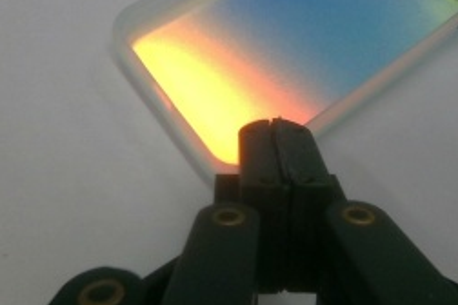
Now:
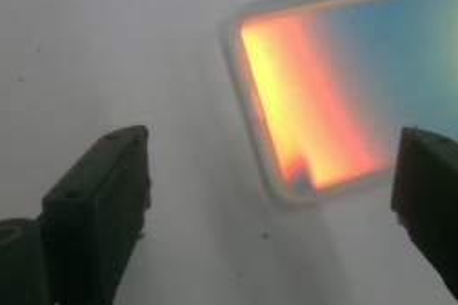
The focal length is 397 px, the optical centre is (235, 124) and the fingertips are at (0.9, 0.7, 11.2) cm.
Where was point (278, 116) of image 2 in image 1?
[192, 103]
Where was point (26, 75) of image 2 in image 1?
out of view
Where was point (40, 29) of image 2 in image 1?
out of view
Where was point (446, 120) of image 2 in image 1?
[377, 45]
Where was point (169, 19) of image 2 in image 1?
[56, 58]
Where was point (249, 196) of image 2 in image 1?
[180, 186]
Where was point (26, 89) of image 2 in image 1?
out of view
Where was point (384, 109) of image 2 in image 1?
[307, 59]
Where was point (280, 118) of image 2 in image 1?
[195, 104]
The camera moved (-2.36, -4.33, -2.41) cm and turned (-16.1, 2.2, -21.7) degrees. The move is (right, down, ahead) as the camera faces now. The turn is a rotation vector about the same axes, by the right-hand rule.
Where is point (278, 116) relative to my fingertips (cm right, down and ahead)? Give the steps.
In image 1: (192, 103)
Lens distortion: small
Without the rotation = (192, 103) rotated by (16.1, -2.2, 21.7) degrees = (207, -30)
Disparity in y = -30 - 116 = -146 px
Pixels from centre = -30 - 124 = -154 px
Depth = (focal length · move down - pixels from centre · move ahead) / disparity = (397 · (-4.33) - (-154) · (-2.41)) / (-146) = (-1719.01 - 371.14) / (-146) = -2090.15 / (-146) = 14.3 cm
Right of the camera = (x - centre x) · depth / focal length = (278 - 235) · 14.3 / 397 = 1.5 cm
Down from the camera = (y - centre y) · depth / focal length = (116 - 124) · 14.3 / 397 = -0.3 cm
From the fingertips = (right, down, depth) - fingertips = (1.5, -0.3, 14.3) - (0.9, 0.7, 11.2) = (0.6, -1.0, 3.1) cm
Between the fingers? no
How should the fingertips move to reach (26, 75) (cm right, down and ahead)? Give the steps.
In image 1: out of view, so can't triangulate
Estimated depth ≈ 13.7 cm
Right of the camera = (x - centre x) · depth / focal length = (26 - 235) · 13.7 / 397 = -7.2 cm
Down from the camera = (y - centre y) · depth / focal length = (75 - 124) · 13.7 / 397 = -1.7 cm
From the fingertips = (right, down, depth) - fingertips = (-7.2, -1.7, 13.7) - (0.9, 0.7, 11.2) = (-8.1, -2.4, 2.5) cm
Between the fingers? no
